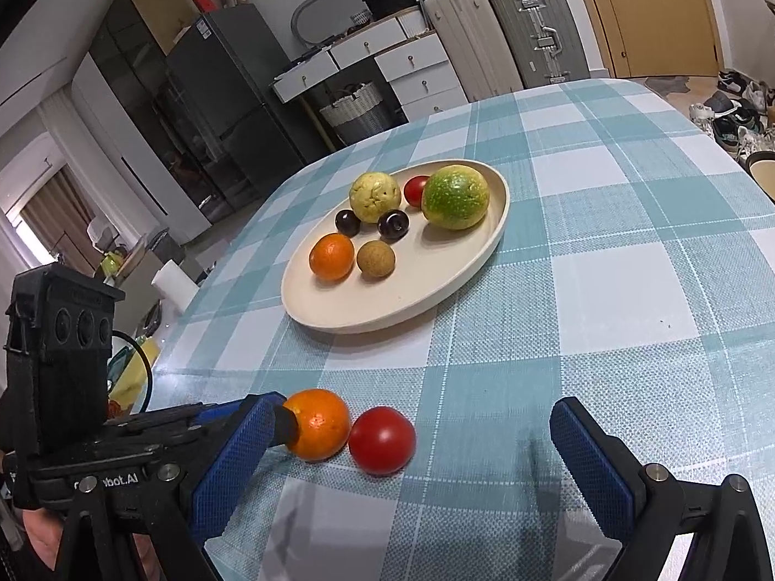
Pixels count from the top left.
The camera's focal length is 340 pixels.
Operator: Planning a pinch grasp on the brown round fruit at (376, 261): how wide is it in inches?
Robot: 1.1 inches.
Operator: Work out which of the plate at (438, 261) and the red tomato at (383, 434) is closer to the camera.
Robot: The red tomato.
Operator: I want to know how far the plate at (438, 261) is from the red tomato at (383, 434). (Unit: inches)
Robot: 5.4 inches.
Operator: Find the depth of the brown round fruit at (376, 261). (Unit: inches)
Robot: 9.4 inches.
